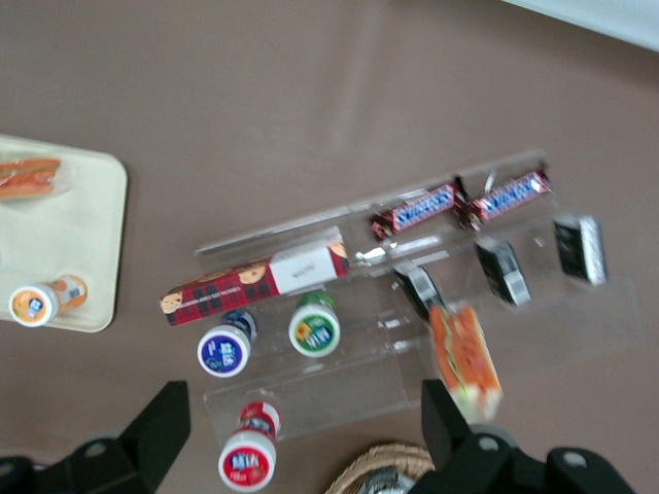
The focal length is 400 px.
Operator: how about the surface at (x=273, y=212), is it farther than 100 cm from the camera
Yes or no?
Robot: no
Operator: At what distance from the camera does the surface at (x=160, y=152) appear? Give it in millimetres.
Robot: It's roughly 572 mm from the lens.
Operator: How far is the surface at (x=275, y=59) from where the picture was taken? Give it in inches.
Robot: Depth: 22.0 in.
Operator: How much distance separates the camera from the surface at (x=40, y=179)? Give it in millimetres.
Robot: About 559 mm from the camera.
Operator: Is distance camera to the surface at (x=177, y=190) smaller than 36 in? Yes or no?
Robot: yes
